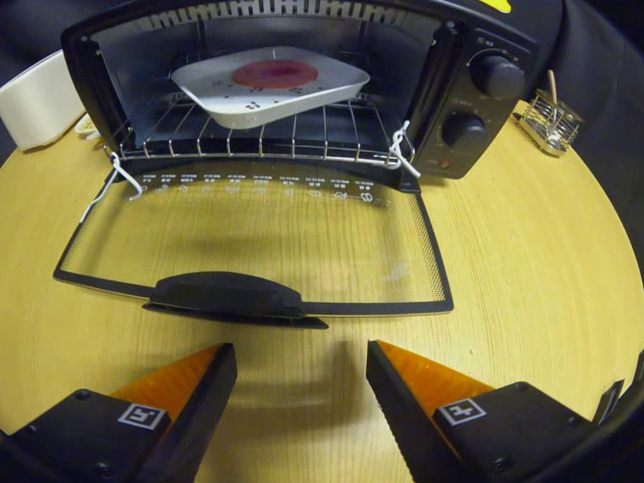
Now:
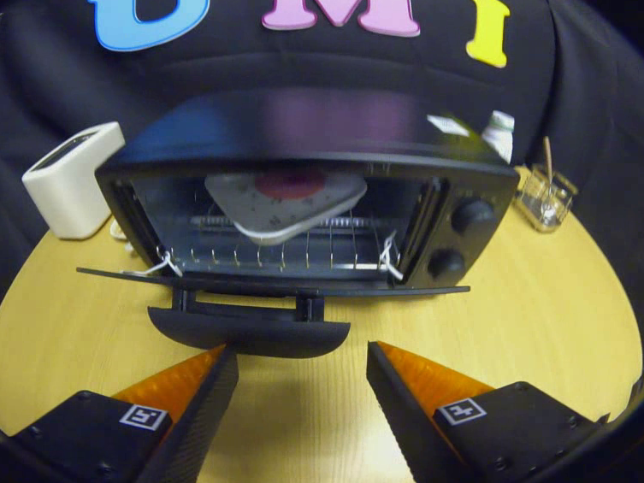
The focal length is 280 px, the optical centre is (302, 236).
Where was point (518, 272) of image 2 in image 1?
[529, 185]
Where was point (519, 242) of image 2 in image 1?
[526, 157]
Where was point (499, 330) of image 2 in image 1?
[516, 239]
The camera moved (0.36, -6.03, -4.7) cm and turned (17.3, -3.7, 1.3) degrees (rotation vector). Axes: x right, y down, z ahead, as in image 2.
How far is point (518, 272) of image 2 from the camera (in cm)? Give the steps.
In image 1: (529, 185)
Lens distortion: too large to triangulate
Estimated depth ≈ 30.8 cm
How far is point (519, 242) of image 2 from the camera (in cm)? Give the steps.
In image 1: (526, 157)
Lens distortion: too large to triangulate
Estimated depth ≈ 35.7 cm
